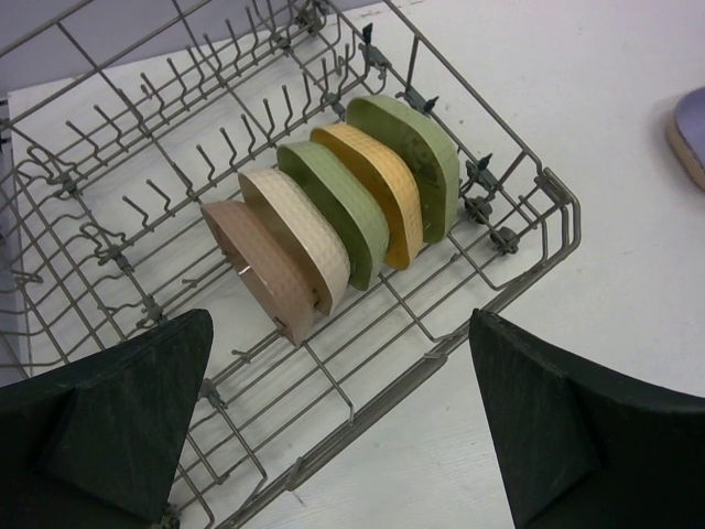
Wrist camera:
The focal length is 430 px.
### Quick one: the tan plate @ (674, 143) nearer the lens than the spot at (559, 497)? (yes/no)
no

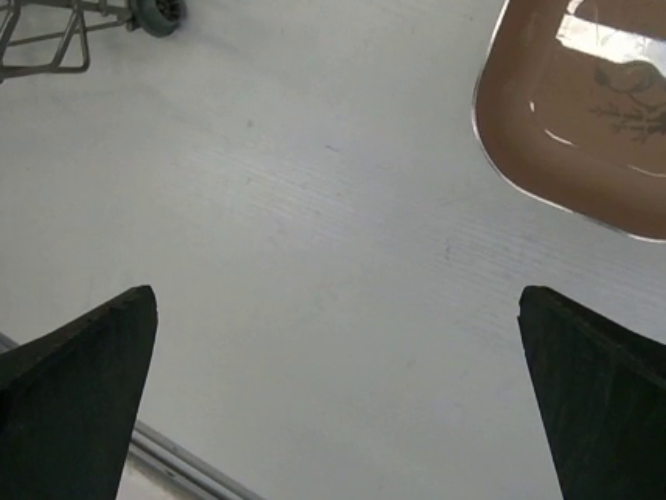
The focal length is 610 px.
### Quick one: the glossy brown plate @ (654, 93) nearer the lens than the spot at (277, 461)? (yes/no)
yes

